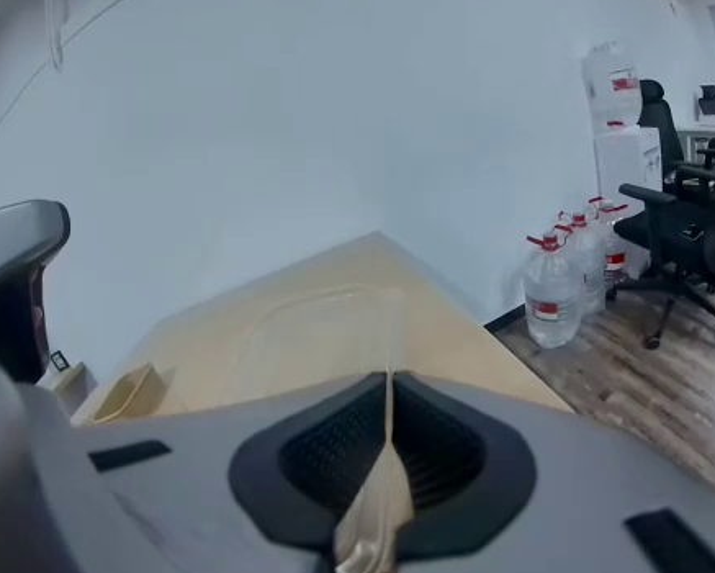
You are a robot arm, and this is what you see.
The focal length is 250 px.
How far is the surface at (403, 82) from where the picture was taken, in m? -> 0.716 metres.
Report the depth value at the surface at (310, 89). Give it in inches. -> It's 27.5 inches away.
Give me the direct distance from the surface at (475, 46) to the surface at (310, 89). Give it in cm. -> Around 71.9 centimetres, point to point.
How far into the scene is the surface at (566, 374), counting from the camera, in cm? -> I'd estimate 91.0 centimetres.
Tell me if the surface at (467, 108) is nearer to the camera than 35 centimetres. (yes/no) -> no
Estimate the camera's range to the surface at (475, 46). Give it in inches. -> It's about 26.0 inches away.
